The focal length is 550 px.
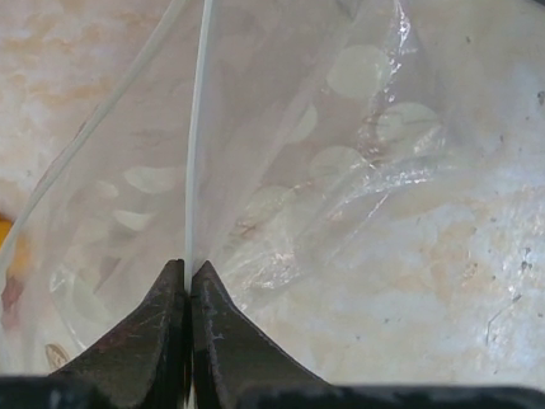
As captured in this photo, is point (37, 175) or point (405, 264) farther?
point (37, 175)

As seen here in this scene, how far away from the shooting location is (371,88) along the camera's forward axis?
11.46 inches

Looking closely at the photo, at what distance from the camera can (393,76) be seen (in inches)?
11.43

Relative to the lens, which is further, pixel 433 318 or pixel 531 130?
pixel 433 318

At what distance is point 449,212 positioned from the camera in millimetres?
297

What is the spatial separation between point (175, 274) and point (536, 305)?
23.2 centimetres

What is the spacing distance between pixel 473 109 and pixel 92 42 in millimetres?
219

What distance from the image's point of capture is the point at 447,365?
30.8 cm

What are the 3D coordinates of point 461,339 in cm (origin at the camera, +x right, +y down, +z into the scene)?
(9.8, 7.1, 30.5)

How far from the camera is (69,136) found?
0.333m

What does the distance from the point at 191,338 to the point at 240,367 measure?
0.94 inches

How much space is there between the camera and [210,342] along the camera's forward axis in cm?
8.9

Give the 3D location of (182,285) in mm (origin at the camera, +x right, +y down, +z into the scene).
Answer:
(-20, 18, 121)

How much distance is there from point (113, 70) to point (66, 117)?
44mm

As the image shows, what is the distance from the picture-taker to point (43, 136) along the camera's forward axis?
33.7cm

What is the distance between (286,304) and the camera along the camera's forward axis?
0.321m

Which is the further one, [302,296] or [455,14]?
[302,296]
